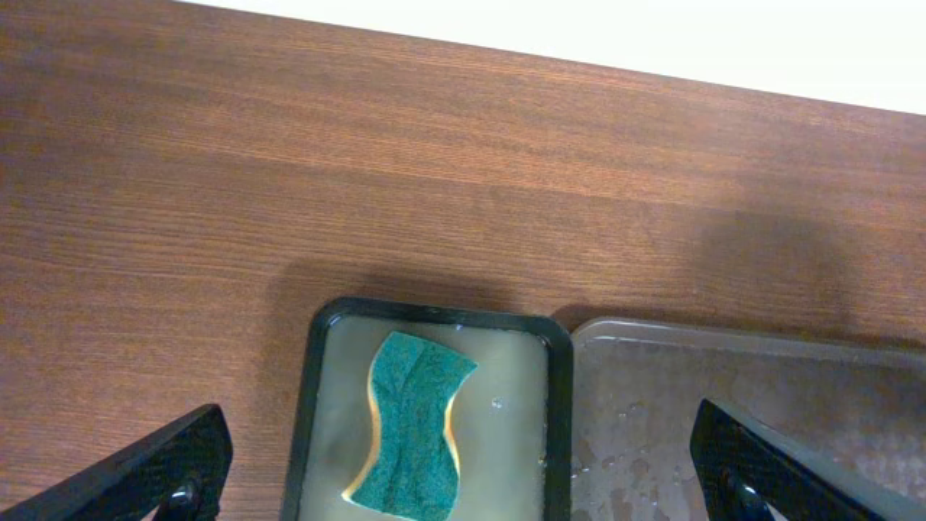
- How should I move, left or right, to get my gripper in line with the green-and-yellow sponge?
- left
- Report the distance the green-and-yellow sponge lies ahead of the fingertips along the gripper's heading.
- about 5.5 in
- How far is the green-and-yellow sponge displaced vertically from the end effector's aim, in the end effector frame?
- down by 7.5 in
